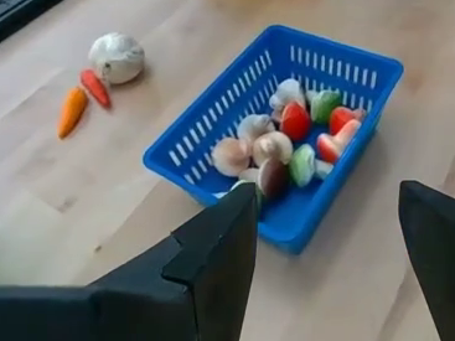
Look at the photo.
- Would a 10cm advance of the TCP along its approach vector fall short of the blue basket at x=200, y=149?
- yes
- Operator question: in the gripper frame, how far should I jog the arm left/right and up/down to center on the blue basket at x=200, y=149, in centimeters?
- Move the gripper 7.4cm to the left and 5.2cm down.
